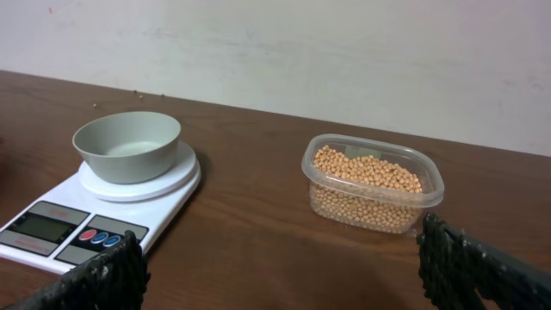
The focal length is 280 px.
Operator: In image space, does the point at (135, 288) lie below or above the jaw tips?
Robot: Below.
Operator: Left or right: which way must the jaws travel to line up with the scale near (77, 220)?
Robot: Left.
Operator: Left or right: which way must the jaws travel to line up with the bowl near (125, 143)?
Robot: Left.
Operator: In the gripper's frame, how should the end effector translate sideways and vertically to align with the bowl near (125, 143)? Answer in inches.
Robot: Left 8.1 inches and down 3.0 inches.
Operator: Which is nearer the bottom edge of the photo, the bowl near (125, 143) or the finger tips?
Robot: The finger tips.
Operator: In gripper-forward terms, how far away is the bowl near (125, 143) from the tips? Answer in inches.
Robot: Around 11.1 inches.
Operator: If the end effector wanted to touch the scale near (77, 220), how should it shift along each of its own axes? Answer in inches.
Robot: Left 8.2 inches, down 4.6 inches and forward 6.5 inches.
